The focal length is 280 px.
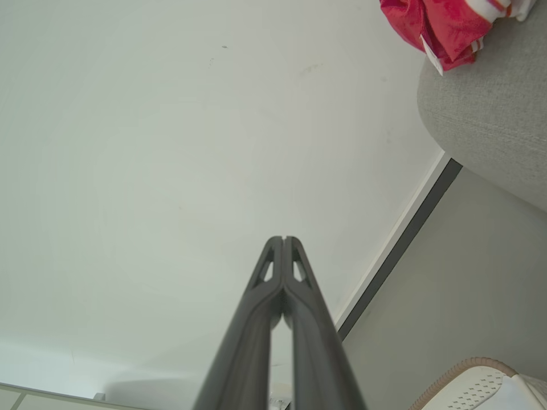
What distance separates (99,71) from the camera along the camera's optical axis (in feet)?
1.715

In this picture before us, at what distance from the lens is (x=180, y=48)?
507 millimetres

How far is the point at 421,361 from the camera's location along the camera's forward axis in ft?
1.932

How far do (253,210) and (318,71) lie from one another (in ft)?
1.081

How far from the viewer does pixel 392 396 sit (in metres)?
0.637

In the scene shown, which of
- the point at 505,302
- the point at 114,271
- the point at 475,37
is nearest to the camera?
the point at 475,37

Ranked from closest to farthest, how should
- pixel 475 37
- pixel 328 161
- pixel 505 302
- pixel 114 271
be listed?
pixel 475 37, pixel 505 302, pixel 328 161, pixel 114 271

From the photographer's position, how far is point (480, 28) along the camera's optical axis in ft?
0.583

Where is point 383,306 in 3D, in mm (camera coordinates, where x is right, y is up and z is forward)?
(309, -289, 772)

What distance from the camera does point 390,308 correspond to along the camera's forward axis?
0.741 meters

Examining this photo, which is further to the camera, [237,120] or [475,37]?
[237,120]

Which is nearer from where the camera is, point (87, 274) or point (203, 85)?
point (203, 85)

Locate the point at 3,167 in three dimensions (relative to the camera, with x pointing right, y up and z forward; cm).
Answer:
(-58.5, 8.2, 60.4)

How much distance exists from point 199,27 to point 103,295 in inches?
28.51

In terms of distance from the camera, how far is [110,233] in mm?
694

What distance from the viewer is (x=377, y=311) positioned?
791mm

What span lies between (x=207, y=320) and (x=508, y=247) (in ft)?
2.509

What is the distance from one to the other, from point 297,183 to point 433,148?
308 millimetres

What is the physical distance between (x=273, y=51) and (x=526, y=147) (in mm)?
436

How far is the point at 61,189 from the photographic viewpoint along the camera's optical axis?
0.635 meters

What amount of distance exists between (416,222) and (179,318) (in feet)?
2.335

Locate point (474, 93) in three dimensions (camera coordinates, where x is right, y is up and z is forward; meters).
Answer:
(0.184, 0.102, 0.242)
